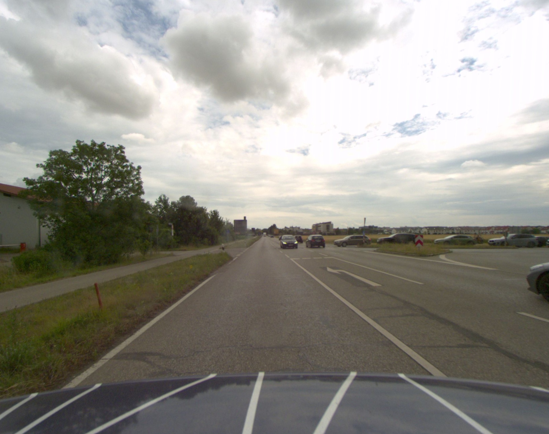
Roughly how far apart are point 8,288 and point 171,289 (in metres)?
7.59

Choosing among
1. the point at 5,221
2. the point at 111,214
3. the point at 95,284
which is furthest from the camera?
the point at 5,221

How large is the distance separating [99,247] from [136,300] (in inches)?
463

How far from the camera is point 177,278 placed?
1002cm

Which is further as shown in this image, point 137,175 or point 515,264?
point 137,175

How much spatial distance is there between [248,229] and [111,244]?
36.5 metres

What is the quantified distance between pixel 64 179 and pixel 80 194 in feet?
3.71

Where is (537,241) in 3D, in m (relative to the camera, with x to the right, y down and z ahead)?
(31.01, 3.04, 33.62)

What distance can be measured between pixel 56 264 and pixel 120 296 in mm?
8710

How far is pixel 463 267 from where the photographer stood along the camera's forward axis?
40.7 ft

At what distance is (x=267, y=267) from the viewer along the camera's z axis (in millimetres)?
14279

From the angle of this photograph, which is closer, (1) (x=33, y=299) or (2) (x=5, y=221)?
(1) (x=33, y=299)

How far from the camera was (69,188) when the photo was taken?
18.5 metres

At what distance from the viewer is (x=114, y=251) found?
17.4 metres

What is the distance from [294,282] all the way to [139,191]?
15.2m

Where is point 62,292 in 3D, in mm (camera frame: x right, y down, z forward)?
(-7159, 2556, 8673)

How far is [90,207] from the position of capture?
55.2 ft

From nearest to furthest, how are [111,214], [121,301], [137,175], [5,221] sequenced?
[121,301]
[111,214]
[137,175]
[5,221]

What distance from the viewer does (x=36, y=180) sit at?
54.8 feet

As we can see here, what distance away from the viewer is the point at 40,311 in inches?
250

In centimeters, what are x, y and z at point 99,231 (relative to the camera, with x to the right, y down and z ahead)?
(-1233, 103, 1843)

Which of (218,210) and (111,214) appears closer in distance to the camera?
(111,214)

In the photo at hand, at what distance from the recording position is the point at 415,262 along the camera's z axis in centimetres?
1475
